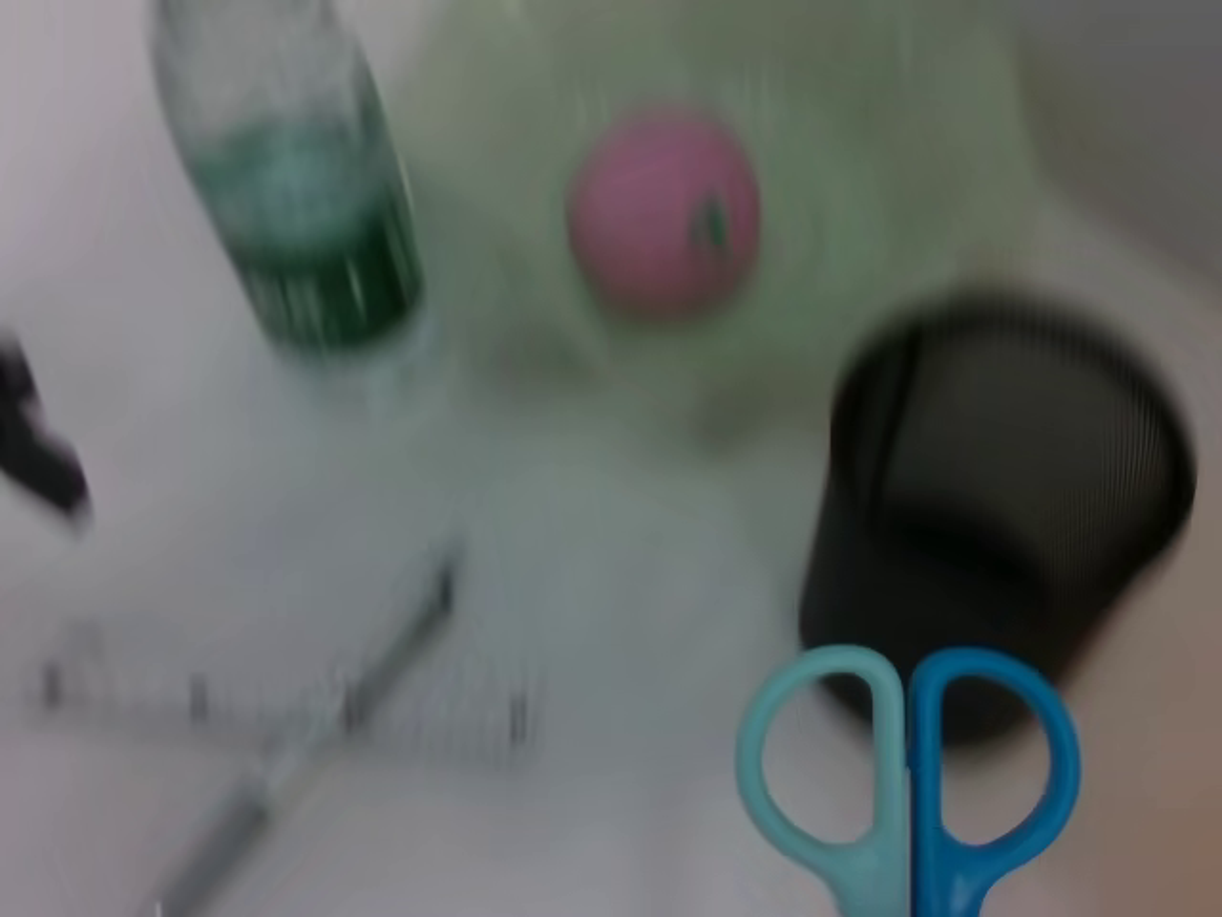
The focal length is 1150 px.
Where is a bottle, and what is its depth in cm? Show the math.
Position in the image: (264, 81)
Endpoints: (200, 196), (388, 133)
Size in the image = √((388 − 200)² + (196 − 133)²) = 198 px
Physical size ≈ 5.6 cm
Distance = focal length × physical size / size in the image = 1150 × 5.6 / 198 = 32.5 cm
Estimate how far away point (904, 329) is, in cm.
29.0
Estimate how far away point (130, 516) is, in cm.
39.1
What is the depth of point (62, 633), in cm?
37.1
